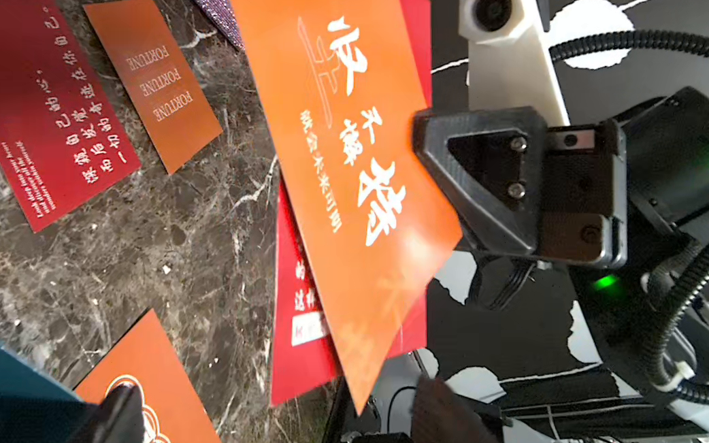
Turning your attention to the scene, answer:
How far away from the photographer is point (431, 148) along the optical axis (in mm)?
182

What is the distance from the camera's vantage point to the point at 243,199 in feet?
1.480

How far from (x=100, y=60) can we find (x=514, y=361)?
707 mm

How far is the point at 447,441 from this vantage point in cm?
9.0

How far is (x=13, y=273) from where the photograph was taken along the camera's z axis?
227mm

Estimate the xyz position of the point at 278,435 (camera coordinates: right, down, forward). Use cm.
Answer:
(-6.9, 16.7, 41.6)

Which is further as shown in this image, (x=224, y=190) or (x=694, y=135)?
(x=224, y=190)

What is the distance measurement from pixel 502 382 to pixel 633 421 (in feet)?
0.534

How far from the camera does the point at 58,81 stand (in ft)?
0.890

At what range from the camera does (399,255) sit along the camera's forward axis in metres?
0.178

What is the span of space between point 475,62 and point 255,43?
148 mm

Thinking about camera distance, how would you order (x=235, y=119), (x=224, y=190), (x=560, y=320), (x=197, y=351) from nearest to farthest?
(x=197, y=351) → (x=224, y=190) → (x=235, y=119) → (x=560, y=320)

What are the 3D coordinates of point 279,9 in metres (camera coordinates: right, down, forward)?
(-0.023, -0.061, 0.131)

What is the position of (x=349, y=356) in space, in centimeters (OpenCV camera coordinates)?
(-0.4, 3.9, 15.7)

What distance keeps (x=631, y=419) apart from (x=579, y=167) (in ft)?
2.197

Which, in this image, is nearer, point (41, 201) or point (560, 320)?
point (41, 201)

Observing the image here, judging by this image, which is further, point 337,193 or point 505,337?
point 505,337

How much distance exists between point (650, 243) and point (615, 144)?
9.7cm

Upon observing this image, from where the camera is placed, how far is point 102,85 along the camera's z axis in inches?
12.20

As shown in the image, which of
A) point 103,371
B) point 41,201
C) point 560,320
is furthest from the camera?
point 560,320

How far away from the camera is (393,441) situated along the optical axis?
0.456 metres

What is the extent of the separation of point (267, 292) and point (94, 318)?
0.647ft

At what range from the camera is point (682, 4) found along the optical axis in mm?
548
